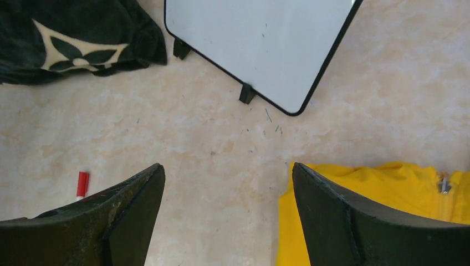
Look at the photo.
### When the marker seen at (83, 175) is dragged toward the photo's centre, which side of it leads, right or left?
right

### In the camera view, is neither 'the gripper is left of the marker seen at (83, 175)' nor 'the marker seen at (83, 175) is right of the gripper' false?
no

